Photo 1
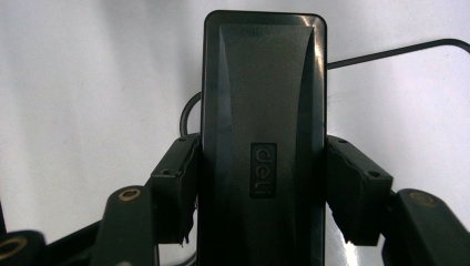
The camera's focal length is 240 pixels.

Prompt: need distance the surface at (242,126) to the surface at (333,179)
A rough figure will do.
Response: 0.03 meters.

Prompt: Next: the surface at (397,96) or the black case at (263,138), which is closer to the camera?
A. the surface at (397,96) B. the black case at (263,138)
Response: B

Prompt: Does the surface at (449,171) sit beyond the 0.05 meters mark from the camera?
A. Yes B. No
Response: A

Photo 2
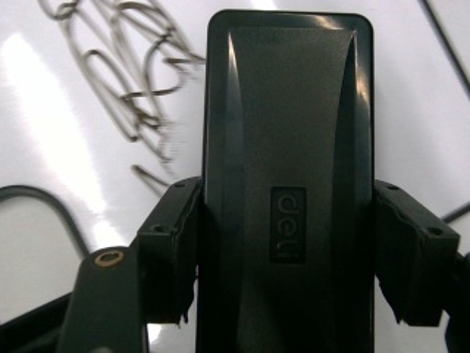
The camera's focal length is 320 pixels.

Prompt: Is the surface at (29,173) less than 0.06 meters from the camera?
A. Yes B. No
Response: B

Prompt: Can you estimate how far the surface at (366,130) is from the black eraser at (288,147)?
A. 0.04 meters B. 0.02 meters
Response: B

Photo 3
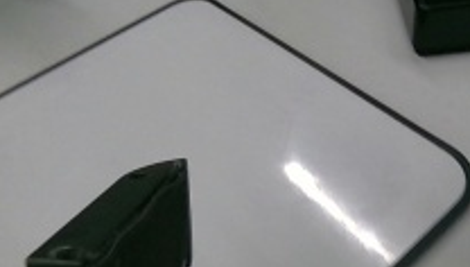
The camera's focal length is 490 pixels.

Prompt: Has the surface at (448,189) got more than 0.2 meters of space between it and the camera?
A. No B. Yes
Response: A

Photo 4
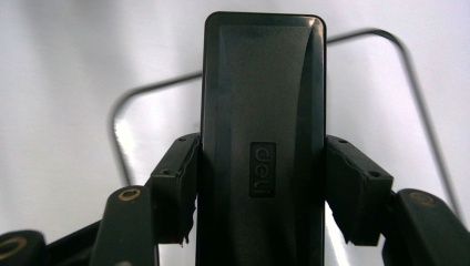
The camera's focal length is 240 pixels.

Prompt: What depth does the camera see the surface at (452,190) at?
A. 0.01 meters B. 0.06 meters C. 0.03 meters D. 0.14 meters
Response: D

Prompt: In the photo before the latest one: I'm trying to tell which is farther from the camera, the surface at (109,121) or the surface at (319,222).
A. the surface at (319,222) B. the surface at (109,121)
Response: B

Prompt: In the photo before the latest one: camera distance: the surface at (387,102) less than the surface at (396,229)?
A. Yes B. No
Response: B

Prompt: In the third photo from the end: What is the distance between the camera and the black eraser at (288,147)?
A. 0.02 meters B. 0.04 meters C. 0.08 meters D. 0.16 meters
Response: C

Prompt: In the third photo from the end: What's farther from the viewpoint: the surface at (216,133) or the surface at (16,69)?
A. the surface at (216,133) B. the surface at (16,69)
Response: B

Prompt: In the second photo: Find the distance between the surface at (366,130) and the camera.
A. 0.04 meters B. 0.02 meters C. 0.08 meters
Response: C

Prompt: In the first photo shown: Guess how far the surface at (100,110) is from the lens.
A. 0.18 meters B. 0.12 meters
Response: B

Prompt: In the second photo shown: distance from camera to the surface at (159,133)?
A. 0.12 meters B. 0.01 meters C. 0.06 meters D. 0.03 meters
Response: A

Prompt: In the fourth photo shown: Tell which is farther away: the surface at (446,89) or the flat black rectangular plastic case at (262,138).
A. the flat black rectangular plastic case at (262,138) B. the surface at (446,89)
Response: B

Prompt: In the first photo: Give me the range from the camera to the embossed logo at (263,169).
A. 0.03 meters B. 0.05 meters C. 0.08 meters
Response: C

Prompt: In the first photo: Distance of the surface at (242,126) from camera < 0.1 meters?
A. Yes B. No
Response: A

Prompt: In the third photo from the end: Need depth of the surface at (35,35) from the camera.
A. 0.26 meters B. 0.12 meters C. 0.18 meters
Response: B

